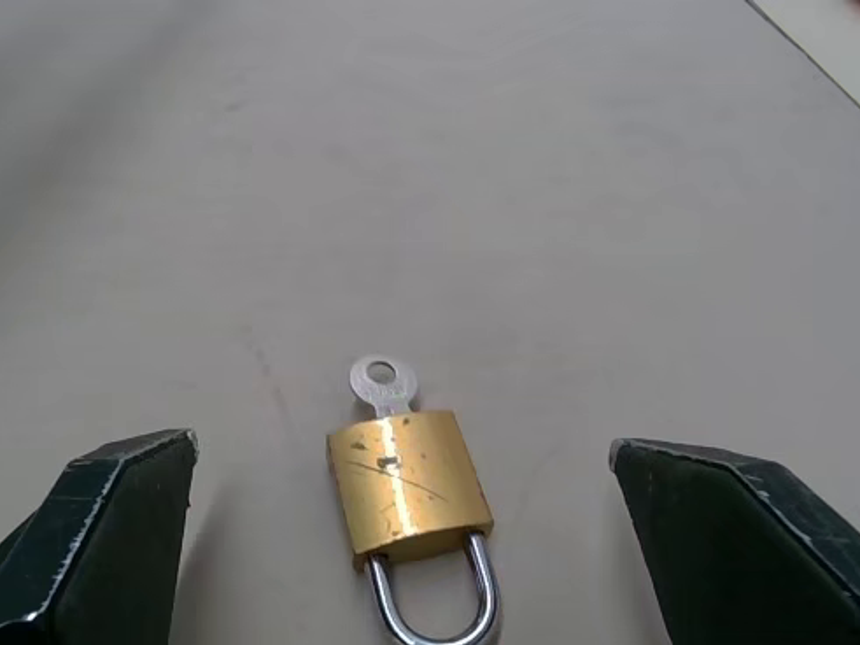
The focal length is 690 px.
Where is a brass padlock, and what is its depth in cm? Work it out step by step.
Location: (412, 500)
Opposite edges: (348, 522), (480, 489)
Size in pixels = sqrt((480 - 348)^2 + (522 - 489)^2) = 136 px
Actual size: about 2.2 cm
Depth = focal length * actual size / size in pixels = 690 * 2.2 / 136 = 11.2 cm
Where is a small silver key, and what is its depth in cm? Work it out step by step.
Location: (382, 381)
Opposite edges: (351, 386), (417, 386)
Size in pixels = 417 - 351 = 66 px
Actual size: about 1.2 cm
Depth = focal length * actual size / size in pixels = 690 * 1.2 / 66 = 12.5 cm
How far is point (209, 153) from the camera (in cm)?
16.5
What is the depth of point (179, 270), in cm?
14.2
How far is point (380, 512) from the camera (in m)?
0.104
